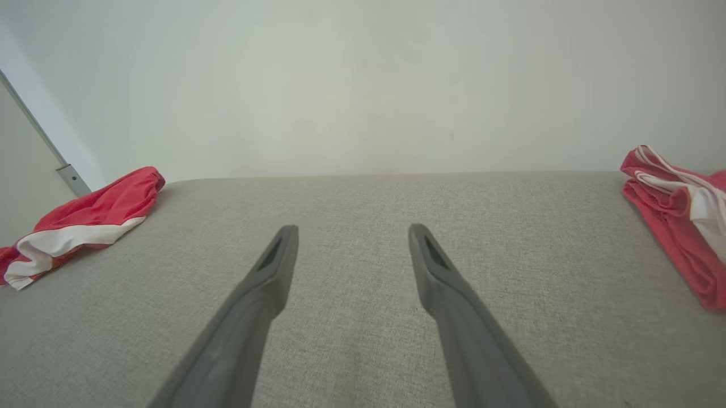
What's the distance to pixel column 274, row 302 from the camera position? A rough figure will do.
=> 3 inches
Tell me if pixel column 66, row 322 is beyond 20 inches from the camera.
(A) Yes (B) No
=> (B) No
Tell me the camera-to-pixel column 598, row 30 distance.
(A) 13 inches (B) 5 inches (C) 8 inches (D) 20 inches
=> (A) 13 inches
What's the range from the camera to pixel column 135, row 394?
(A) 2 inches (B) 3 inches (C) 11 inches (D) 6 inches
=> (D) 6 inches
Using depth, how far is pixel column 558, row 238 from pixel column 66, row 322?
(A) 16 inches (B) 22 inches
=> (A) 16 inches
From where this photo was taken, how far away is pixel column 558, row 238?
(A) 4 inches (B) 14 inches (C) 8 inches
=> (C) 8 inches
